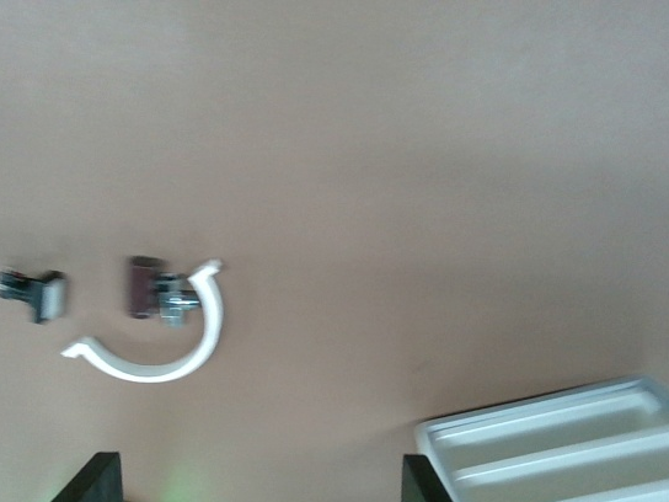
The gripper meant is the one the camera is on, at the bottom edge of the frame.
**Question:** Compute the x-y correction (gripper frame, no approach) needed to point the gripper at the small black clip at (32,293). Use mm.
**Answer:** 254 millimetres left, 41 millimetres up.

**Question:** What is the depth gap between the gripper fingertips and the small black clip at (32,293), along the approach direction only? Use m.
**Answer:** 0.323 metres.

